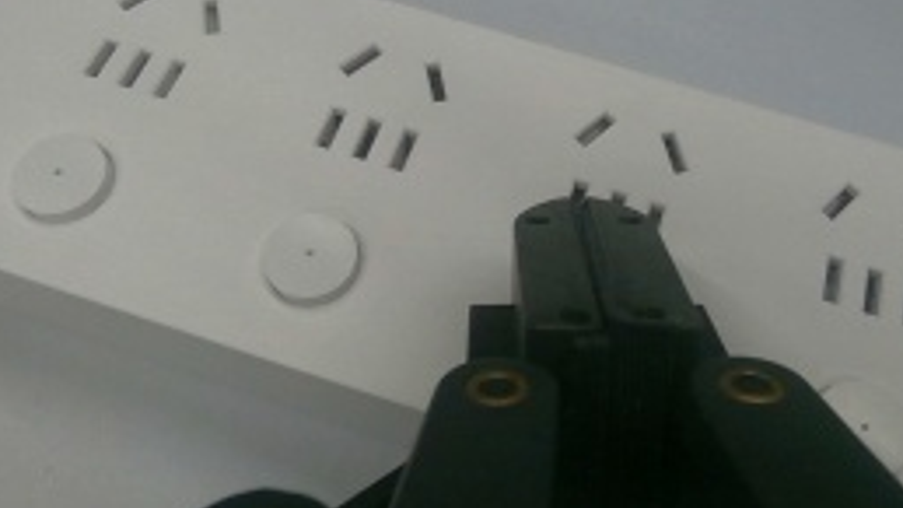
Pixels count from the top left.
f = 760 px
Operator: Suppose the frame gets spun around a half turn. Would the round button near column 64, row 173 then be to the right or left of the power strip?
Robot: Right.
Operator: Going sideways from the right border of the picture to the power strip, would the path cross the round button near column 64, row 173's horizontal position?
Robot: No.
